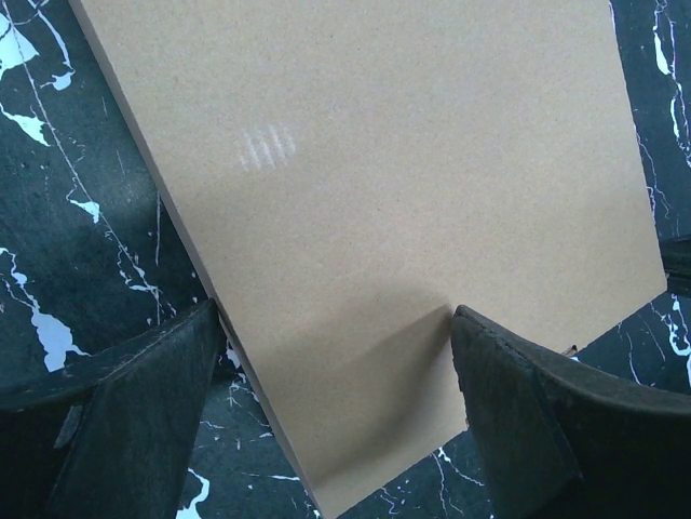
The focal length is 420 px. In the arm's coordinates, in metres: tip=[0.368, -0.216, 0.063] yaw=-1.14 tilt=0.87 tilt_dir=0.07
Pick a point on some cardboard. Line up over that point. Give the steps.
Cardboard: at (370, 167)
Spot straight below the gripper: (332, 316)
Offset right in the picture ≈ 0.006 m
Offset up in the picture ≈ 0.050 m
Picture right, in the arm's axes = (cos(yaw), sin(yaw)) = (cos(-1.14), sin(-1.14)) = (0.418, -0.909)
Picture up, in the arm's axes = (-sin(yaw), cos(yaw)) = (0.909, 0.418)
Move = offset right × picture right + offset up × picture up = 0.006 × (0.418, -0.909) + 0.050 × (0.909, 0.418) = (0.048, 0.015) m
Target = tip + move = (0.368, -0.216) + (0.048, 0.015) = (0.416, -0.201) m
Distance to move = √(0.048² + 0.015²) = 0.050 m
Lined up already (within 0.02 m)? 0.050 ≥ 0.02, so no
